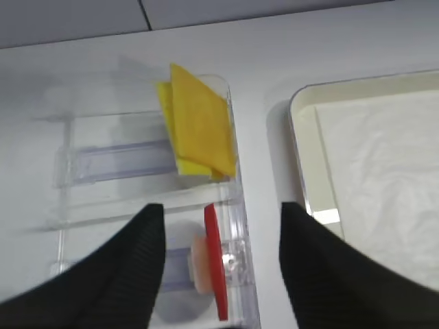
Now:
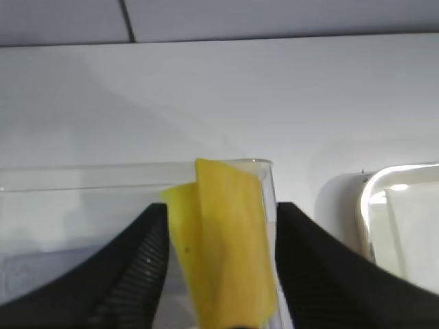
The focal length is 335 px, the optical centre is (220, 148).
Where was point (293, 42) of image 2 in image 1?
[256, 20]
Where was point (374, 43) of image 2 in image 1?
[313, 16]
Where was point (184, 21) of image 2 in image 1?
[182, 12]
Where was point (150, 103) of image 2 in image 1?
[163, 64]
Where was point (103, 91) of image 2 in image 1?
[135, 60]
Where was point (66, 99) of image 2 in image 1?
[114, 66]
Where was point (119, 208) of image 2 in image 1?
[144, 124]
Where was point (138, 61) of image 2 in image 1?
[156, 41]
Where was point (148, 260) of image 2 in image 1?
on the gripper
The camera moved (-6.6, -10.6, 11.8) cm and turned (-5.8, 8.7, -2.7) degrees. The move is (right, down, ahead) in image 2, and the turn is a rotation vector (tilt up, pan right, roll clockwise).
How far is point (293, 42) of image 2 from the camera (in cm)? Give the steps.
In image 1: (256, 20)
Lens distortion: small
Without the rotation = (256, 20) rotated by (5.8, -8.7, 2.7) degrees = (212, -19)
Parallax in x = 212 - 293 = -81 px
Pixels from centre = 212 - 220 = -8 px
Depth = (focal length * move right - pixels from centre * move ahead) / parallax = (335 * (-6.6) - (-8) * 11.8) / (-81) = (-2211 - (-94.4)) / (-81) = -2116.6 / (-81) = 26.1 cm
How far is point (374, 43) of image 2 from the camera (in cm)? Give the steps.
In image 1: (313, 16)
Lens distortion: small
Without the rotation = (313, 16) rotated by (5.8, -8.7, 2.7) degrees = (270, -16)
Parallax in x = 270 - 374 = -104 px
Pixels from centre = 270 - 220 = 50 px
Depth = (focal length * move right - pixels from centre * move ahead) / parallax = (335 * (-6.6) - 50 * 11.8) / (-104) = (-2211 - 590) / (-104) = -2801 / (-104) = 26.9 cm
